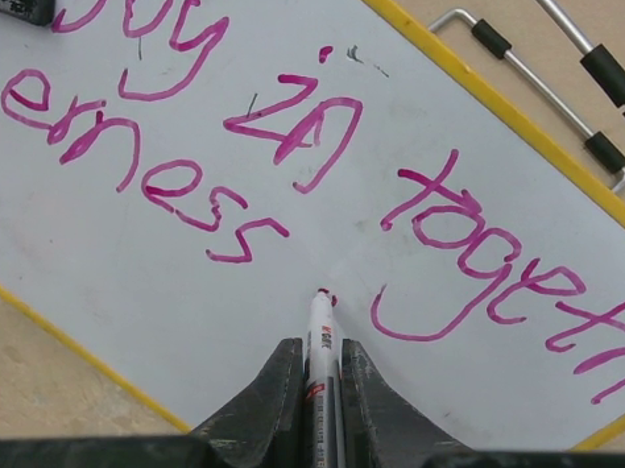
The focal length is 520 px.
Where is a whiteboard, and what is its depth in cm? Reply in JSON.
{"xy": [95, 282], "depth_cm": 23.3}
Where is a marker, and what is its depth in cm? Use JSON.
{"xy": [321, 414], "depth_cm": 11.2}
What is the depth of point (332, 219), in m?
0.19
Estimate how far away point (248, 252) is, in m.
0.21
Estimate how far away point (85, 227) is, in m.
0.22
